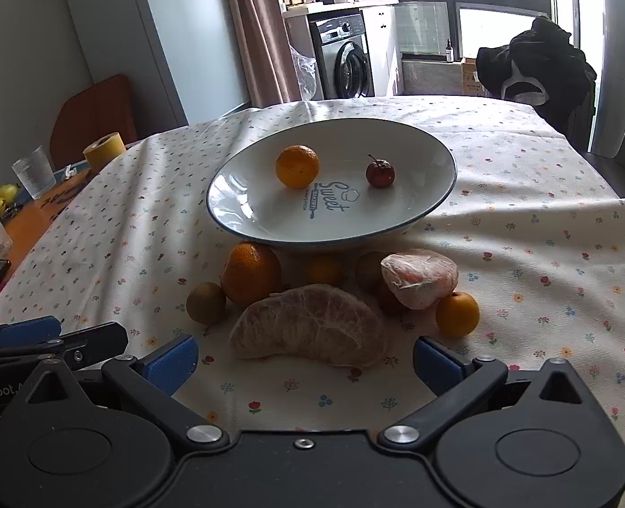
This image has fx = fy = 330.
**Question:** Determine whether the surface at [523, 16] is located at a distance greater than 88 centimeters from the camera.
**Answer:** Yes

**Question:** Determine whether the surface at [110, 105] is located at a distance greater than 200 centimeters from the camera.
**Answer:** No

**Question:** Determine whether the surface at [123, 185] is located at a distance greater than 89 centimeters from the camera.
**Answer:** No

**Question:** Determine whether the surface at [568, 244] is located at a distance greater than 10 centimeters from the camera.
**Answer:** Yes

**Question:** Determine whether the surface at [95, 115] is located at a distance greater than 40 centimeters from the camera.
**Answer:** Yes

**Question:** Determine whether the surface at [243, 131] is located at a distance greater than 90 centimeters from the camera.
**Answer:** No

